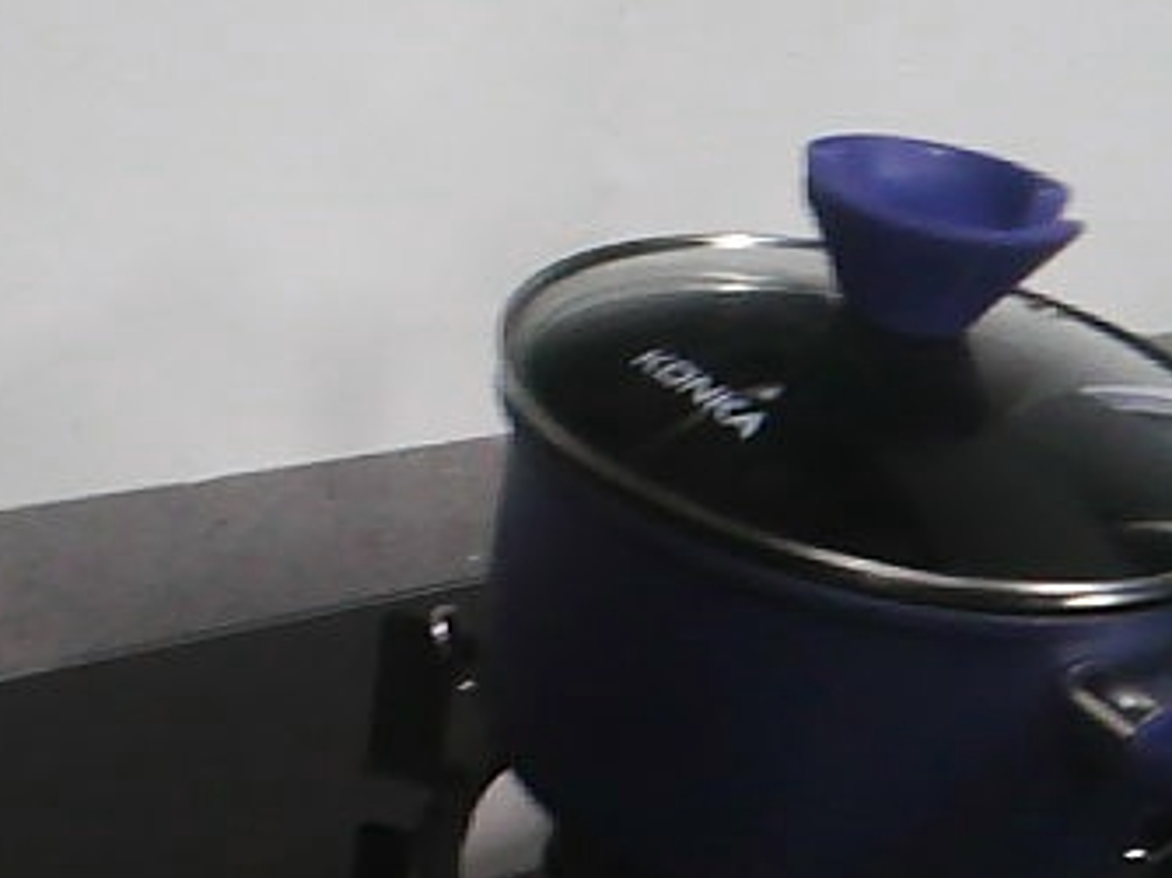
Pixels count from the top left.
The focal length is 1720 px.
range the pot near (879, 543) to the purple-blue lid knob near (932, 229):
66mm
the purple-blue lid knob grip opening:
44mm
